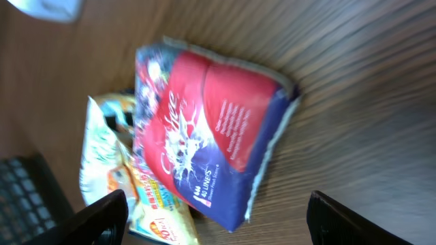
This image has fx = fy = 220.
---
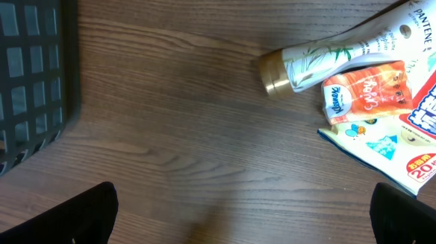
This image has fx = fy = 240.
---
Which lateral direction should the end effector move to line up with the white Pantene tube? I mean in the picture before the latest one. left
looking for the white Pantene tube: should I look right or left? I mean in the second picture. right
